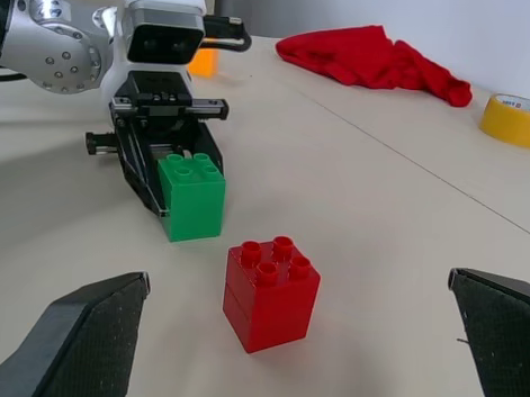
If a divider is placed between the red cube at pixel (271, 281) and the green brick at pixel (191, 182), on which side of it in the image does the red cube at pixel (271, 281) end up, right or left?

right

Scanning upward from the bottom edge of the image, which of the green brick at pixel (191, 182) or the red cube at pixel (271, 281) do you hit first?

the red cube

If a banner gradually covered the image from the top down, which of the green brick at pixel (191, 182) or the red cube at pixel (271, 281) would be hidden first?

the green brick

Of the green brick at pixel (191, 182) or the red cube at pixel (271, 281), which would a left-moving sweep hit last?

the green brick

